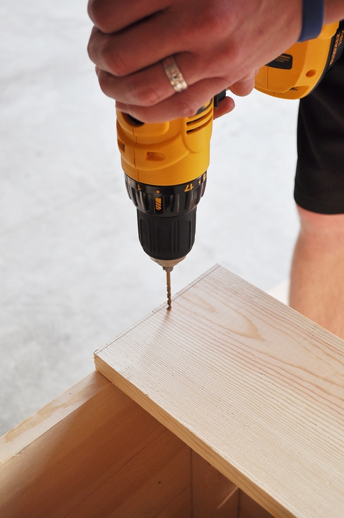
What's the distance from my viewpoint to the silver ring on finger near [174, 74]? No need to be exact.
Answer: Approx. 0.48 meters.
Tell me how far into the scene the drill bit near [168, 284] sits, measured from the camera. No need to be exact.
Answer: Approx. 0.65 meters.
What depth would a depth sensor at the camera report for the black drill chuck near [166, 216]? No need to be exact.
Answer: Approx. 0.58 meters.
